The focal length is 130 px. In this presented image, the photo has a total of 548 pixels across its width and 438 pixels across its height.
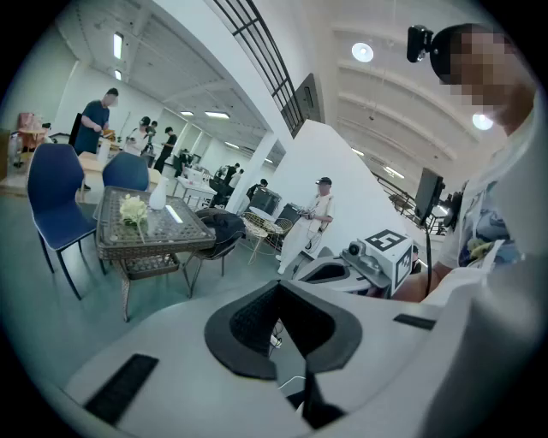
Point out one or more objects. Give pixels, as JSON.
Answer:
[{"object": "flowers", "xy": [132, 209]}]

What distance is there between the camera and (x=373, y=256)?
0.541ft

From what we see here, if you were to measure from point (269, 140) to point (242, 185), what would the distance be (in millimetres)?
1315

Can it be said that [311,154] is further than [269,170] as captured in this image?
No

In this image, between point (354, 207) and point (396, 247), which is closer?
point (396, 247)

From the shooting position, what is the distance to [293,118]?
10.849 feet

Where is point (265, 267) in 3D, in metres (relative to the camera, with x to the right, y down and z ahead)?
(-0.205, 0.873, 2.161)

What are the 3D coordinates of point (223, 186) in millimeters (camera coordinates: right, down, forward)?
(-1379, -784, 3132)

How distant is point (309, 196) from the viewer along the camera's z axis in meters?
3.507

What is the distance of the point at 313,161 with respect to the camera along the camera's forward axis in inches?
137.11

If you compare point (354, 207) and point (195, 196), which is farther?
point (354, 207)

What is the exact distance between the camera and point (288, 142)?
3.498m

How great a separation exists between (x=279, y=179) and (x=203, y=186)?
2155mm

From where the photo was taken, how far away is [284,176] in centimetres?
374.3

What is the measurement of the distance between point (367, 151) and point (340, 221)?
17.882ft

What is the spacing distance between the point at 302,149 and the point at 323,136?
0.750m

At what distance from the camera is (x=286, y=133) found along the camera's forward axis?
3.187 meters

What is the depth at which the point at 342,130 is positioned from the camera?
5.840 metres
